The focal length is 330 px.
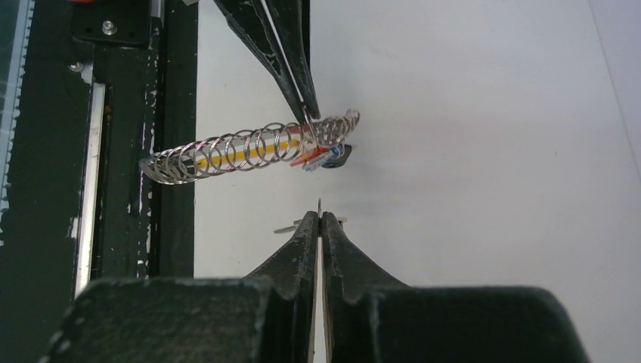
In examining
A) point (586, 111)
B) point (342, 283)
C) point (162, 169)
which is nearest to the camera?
point (342, 283)

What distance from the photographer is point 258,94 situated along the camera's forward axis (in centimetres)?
38.3

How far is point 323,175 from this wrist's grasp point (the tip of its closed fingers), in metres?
0.235

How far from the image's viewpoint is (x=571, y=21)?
1.927 feet

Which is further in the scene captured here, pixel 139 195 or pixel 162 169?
pixel 139 195

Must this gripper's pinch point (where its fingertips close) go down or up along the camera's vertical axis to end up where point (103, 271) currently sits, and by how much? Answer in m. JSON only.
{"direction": "down", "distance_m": 0.066}

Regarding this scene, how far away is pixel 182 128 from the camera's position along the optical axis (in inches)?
13.91

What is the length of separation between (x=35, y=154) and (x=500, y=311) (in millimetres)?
395

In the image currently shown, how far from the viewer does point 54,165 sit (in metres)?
0.303

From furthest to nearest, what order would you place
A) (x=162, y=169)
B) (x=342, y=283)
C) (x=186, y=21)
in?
(x=186, y=21), (x=162, y=169), (x=342, y=283)

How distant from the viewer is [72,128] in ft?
1.033

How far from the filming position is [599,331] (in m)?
0.445

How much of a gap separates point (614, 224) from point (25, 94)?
0.780 m

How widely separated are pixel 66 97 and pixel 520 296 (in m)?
0.408

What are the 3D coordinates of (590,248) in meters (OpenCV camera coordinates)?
(0.396, 0.099, 0.477)

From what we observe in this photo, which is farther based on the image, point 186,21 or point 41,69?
point 186,21

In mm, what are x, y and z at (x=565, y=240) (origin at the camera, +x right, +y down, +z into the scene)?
(351, 85, 467)

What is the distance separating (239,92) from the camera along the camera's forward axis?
0.377 m

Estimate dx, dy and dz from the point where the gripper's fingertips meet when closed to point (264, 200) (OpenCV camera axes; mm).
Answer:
(-63, 3, 207)

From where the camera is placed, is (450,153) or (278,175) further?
(450,153)

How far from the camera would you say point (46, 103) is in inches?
12.32

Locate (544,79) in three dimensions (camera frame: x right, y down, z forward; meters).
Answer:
(0.365, -0.168, 0.531)

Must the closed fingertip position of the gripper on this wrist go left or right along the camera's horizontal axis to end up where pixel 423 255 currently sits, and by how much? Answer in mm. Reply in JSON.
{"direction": "right", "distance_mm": 124}

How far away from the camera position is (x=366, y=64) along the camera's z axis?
0.437 metres

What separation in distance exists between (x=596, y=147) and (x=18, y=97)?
77.3 cm

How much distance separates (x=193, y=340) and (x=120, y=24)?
42.3 centimetres

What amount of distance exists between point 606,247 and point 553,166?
5.66 inches
